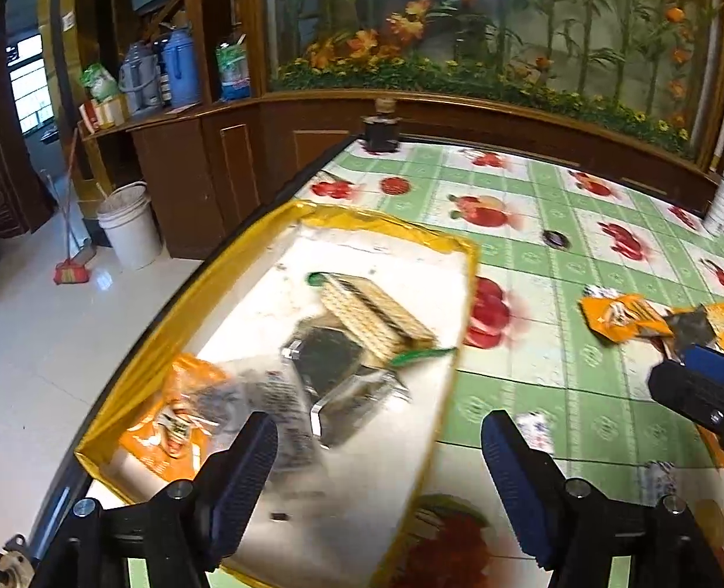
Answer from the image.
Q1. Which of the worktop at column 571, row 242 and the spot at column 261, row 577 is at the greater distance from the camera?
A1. The worktop at column 571, row 242.

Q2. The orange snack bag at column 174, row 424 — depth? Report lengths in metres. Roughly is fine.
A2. 0.20 metres.

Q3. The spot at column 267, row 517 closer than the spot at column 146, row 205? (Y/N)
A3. Y.

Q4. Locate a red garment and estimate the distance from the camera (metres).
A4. No red garment in this image.

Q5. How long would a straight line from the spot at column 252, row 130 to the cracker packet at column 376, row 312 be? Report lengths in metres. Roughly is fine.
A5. 1.35 metres.

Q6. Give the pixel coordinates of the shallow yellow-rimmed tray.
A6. column 104, row 429

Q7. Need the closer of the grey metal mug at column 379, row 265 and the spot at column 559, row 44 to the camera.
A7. Not in the image.

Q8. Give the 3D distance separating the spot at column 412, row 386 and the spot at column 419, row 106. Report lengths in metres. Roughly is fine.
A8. 1.16 metres.

